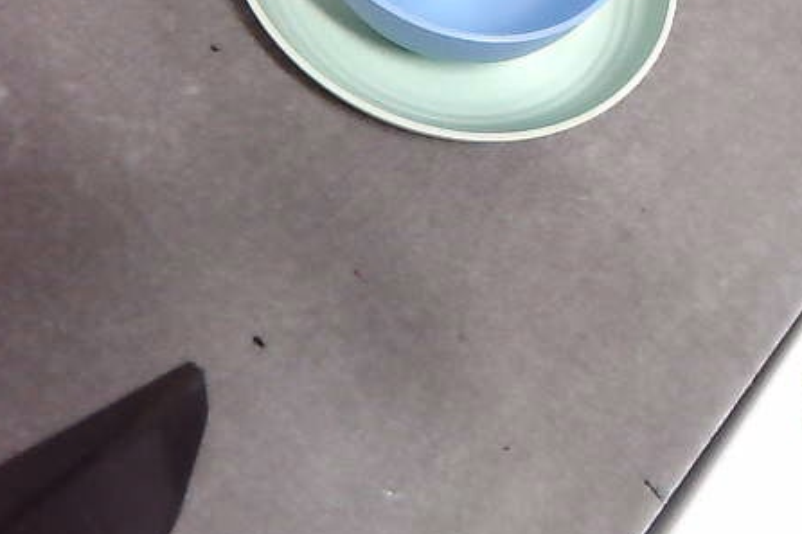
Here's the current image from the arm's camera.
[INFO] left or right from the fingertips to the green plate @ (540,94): right
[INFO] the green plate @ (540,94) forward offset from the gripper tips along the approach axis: 245 mm
